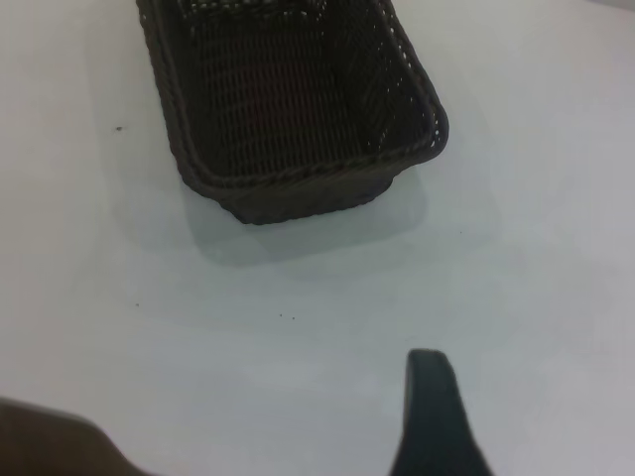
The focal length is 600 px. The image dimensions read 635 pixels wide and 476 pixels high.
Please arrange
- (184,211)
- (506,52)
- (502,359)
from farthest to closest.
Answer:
(506,52) > (184,211) > (502,359)

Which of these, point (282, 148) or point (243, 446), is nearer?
point (243, 446)

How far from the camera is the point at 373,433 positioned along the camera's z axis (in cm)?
42.7

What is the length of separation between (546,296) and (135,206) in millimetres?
346

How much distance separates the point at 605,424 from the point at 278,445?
240mm

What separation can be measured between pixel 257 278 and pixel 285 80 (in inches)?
8.42

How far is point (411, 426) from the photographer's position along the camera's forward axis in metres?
0.096

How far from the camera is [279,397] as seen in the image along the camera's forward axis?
43.4 centimetres

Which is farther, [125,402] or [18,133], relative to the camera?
[18,133]

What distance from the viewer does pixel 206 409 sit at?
42.6 cm

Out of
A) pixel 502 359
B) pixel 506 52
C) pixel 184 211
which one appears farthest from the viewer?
pixel 506 52

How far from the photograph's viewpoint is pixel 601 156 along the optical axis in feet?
1.901

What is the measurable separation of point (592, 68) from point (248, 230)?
0.412 metres

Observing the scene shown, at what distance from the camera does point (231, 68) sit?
587 mm

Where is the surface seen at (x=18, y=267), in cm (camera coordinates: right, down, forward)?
(-22.6, 1.9, 46.8)

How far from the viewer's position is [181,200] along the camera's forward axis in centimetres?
51.2

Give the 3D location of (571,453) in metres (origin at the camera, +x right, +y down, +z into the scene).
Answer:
(0.185, 0.150, 0.433)

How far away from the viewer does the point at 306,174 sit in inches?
15.67

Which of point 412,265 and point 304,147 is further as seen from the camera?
point 304,147

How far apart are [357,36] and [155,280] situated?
279 millimetres

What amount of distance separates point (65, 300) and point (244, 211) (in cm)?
15.0

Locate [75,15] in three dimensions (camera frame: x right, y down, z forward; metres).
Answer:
(-0.237, -0.229, 0.611)

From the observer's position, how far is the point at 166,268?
1.570ft
